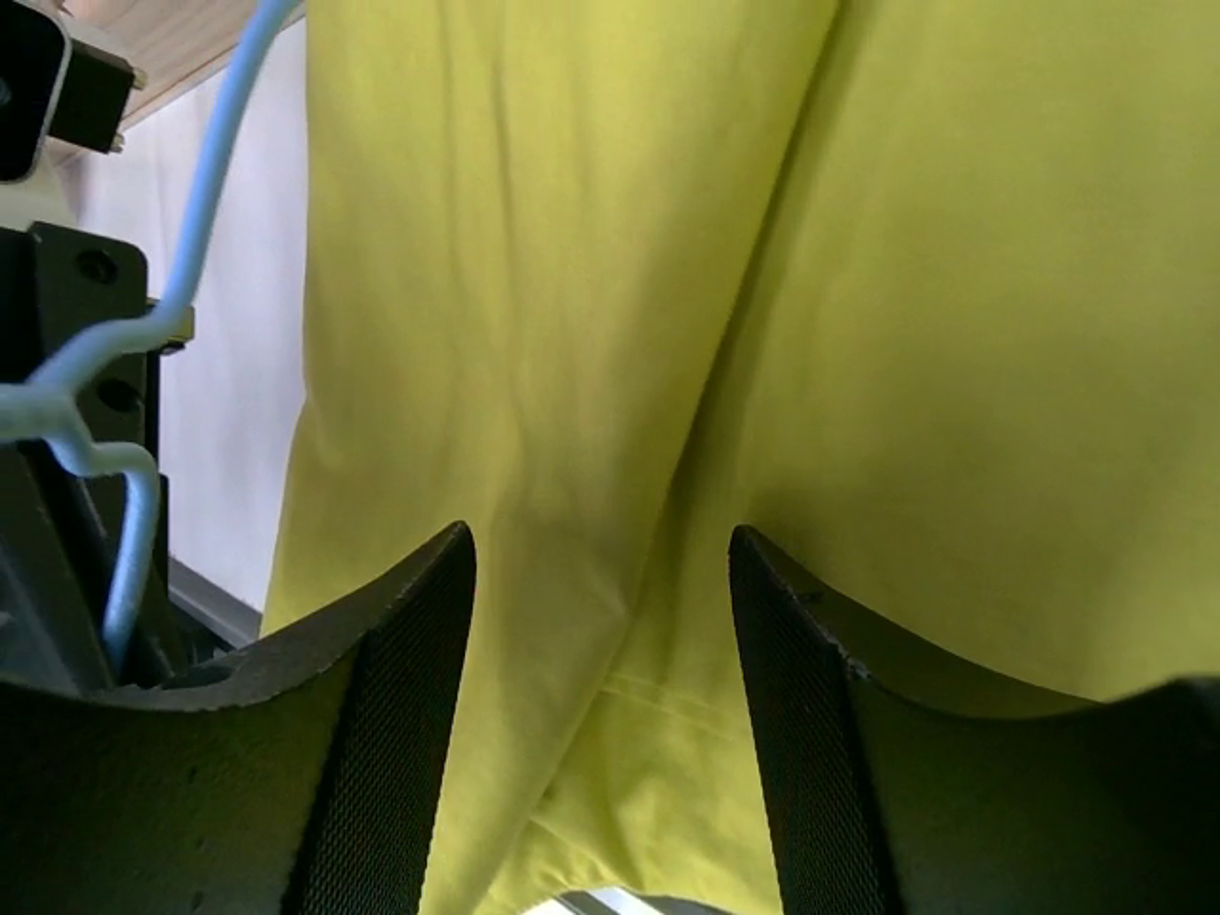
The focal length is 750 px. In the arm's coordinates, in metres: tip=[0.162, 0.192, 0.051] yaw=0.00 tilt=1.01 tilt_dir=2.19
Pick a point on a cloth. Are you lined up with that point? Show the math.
Cloth: pixel (849, 277)
Going straight down, the gripper lands at: (623, 540)
Offset right in the image ≈ 0.042 m
Offset up in the image ≈ 0.052 m
Image right, in the arm's axes = (cos(yaw), sin(yaw)) = (cos(0.00), sin(0.00)) = (1.000, 0.000)
Image up, in the arm's axes = (-sin(yaw), cos(yaw)) = (0.000, 1.000)
Move = offset right × image right + offset up × image up = 0.042 × (1.000, 0.000) + 0.052 × (0.000, 1.000) = (0.042, 0.052) m
New position = tip + move = (0.162, 0.192) + (0.042, 0.052) = (0.204, 0.244) m
Length of the move = √(0.042² + 0.052²) = 0.067 m
Lined up (within 0.02 m)? 0.067 ≥ 0.02, so no
